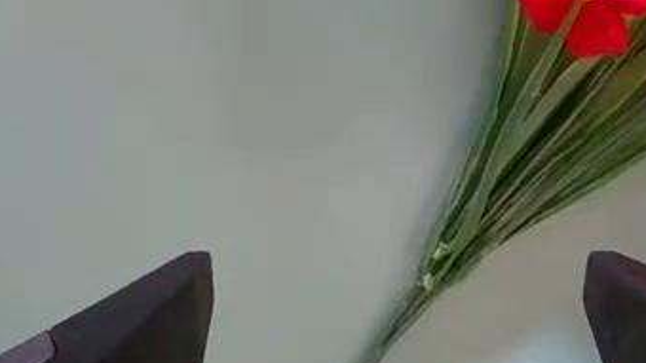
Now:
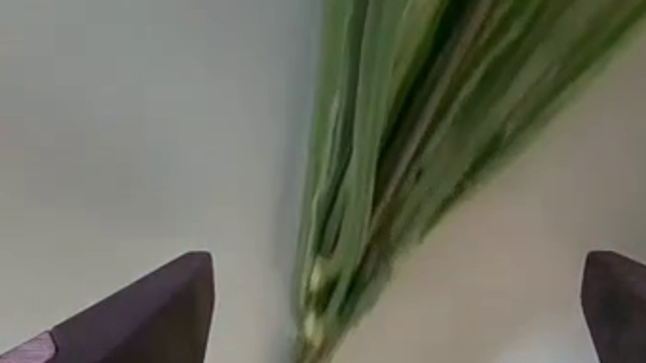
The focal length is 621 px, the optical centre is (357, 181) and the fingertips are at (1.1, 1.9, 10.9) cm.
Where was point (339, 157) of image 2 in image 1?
[469, 189]
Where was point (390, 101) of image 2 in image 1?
[501, 170]
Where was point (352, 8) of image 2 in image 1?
[493, 121]
